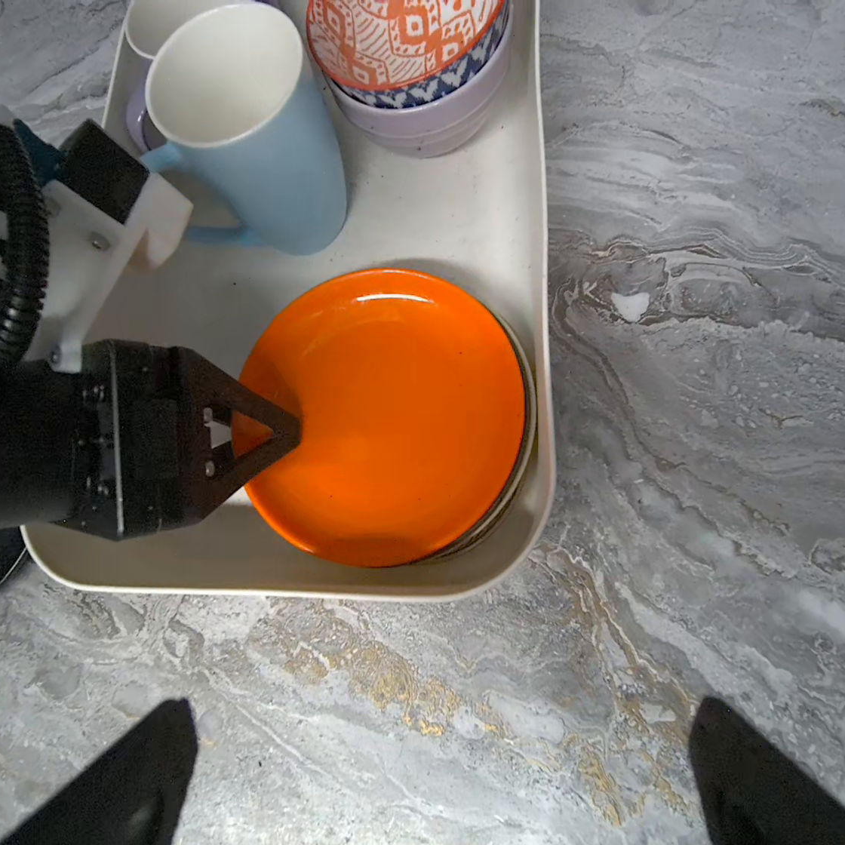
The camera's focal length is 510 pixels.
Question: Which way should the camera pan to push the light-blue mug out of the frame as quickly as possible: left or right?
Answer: right

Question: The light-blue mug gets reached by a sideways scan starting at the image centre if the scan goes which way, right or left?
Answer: left

